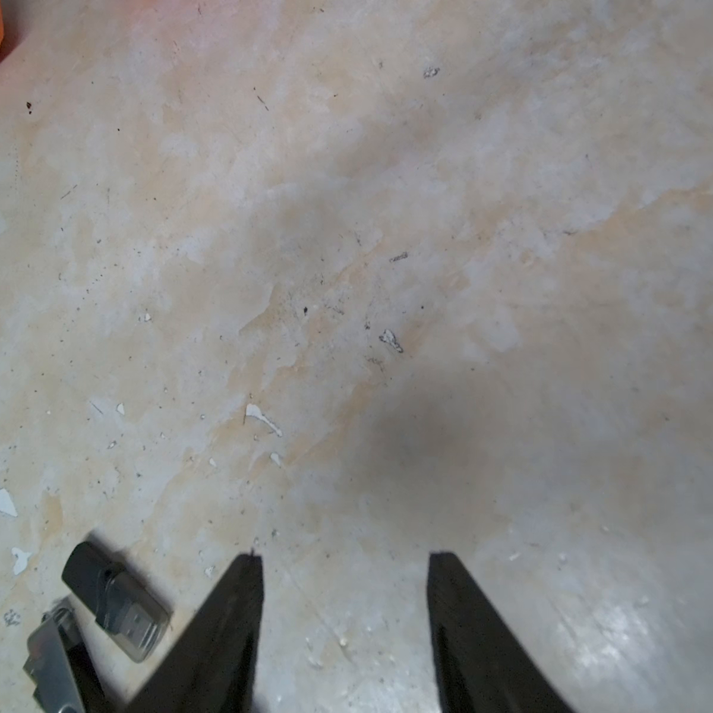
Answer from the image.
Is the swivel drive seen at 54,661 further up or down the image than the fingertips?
The swivel drive seen at 54,661 is further down in the image.

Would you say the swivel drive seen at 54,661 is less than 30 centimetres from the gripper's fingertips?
Yes.

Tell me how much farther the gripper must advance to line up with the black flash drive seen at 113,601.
4.3 centimetres more.

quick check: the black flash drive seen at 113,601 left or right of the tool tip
Easy: left.

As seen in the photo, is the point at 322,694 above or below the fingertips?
The point at 322,694 appears below the fingertips in the photo.

